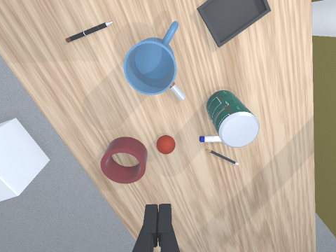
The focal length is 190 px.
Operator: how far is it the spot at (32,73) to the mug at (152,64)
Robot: 9.3 in
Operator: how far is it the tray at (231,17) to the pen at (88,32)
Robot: 10.0 in
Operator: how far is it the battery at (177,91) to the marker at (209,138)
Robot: 5.3 in
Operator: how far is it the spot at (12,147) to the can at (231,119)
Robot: 62.0 in
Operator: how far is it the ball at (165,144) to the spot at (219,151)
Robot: 5.7 in
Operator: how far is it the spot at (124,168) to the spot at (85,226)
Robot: 76.4 in
